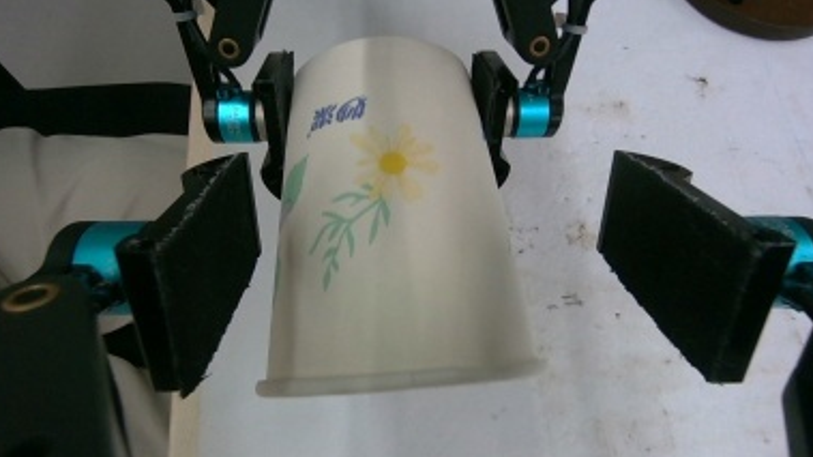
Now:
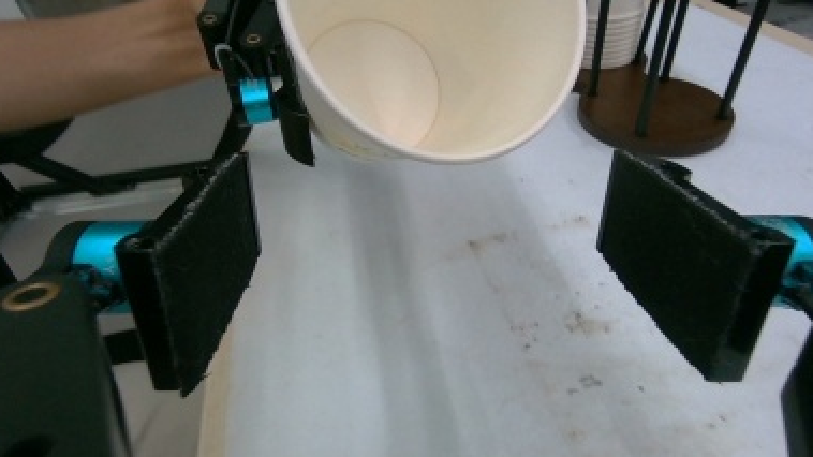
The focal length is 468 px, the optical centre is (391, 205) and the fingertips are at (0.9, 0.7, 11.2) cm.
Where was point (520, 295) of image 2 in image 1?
[528, 190]
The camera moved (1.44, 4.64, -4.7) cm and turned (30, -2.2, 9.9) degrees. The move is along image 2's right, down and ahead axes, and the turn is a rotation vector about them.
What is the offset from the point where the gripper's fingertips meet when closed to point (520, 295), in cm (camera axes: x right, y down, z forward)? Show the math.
Same point in image 1: (528, 190)
Lens distortion: small
Corrected for the turn = (528, 190) rotated by (-30, 2.2, -9.9) degrees = (584, 425)
Shift in y = 425 - 295 = 130 px
Pixels from centre = 425 - 205 = 220 px
Depth = (focal length × move down - pixels from centre × move ahead) / shift = (468 × 4.64 - 220 × (-4.7)) / 130 = (2171.52 - (-1034)) / 130 = 3205.52 / 130 = 24.7 cm
Right of the camera = (x - centre x) × depth / focal length = (520 - 391) × 24.7 / 468 = 6.8 cm
Down from the camera = (y - centre y) × depth / focal length = (295 - 205) × 24.7 / 468 = 4.8 cm
Offset = (right, down, depth) - fingertips = (6.8, 4.8, 24.7) - (0.9, 0.7, 11.2) = (5.9, 4.1, 13.5) cm
Is that point where the fingertips would close? no
